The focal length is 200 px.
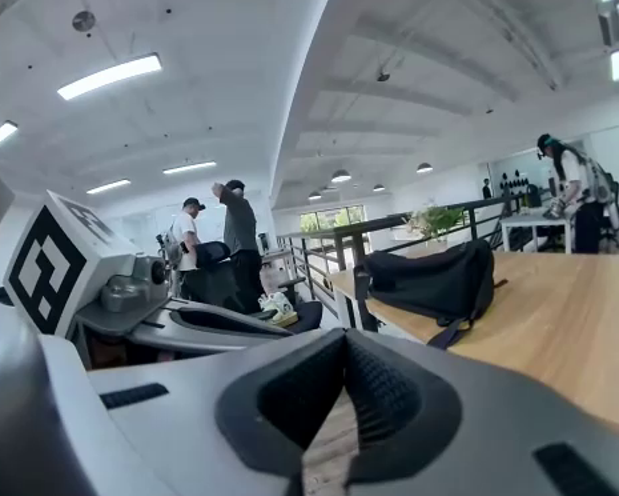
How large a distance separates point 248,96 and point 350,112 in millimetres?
2299

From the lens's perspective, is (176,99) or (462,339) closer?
(462,339)

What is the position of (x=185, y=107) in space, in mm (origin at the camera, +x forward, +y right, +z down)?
(3133, -2489, -2601)

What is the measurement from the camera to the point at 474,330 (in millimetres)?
333

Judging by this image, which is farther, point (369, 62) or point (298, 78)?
point (369, 62)

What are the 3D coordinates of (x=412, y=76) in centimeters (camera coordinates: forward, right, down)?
(270.1, 182.0, -324.7)

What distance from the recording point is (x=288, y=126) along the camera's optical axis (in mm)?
1919

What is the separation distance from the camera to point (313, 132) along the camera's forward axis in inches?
172.37

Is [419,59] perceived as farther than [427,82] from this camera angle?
No

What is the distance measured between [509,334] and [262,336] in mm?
463

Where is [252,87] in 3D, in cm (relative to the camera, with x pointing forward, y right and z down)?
(294.6, -112.0, -278.8)

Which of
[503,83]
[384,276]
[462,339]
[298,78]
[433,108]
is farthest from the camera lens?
[433,108]

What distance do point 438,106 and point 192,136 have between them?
5.837 m

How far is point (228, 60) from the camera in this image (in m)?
2.260

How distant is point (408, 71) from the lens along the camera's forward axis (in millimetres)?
2574

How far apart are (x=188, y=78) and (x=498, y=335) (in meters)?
4.304

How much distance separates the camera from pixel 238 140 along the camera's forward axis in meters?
4.410

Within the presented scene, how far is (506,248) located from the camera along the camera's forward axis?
5.179ft

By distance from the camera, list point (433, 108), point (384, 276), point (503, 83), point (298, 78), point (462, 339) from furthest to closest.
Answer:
point (433, 108) > point (503, 83) > point (298, 78) > point (384, 276) > point (462, 339)

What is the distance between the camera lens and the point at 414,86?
2974mm

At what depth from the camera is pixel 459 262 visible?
377 millimetres

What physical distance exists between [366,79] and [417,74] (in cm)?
99.0

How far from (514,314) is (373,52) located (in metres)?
3.724
